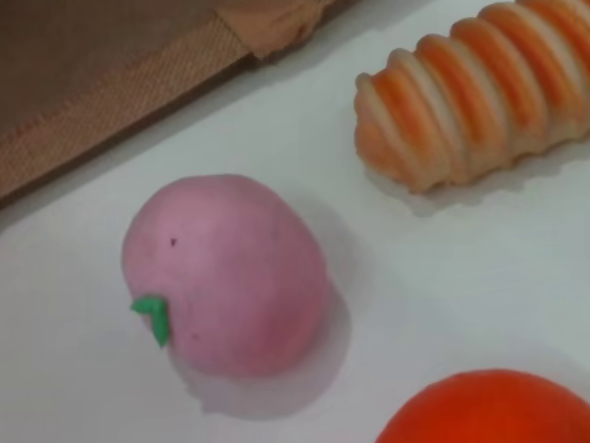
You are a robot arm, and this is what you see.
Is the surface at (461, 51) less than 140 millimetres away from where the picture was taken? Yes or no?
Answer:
no
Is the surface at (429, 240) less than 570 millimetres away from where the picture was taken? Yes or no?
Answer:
yes
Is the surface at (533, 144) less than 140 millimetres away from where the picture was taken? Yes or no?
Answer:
no
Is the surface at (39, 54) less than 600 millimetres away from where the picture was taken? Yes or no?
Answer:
yes
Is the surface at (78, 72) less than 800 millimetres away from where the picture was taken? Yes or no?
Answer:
yes
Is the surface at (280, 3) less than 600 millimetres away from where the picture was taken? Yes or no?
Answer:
yes
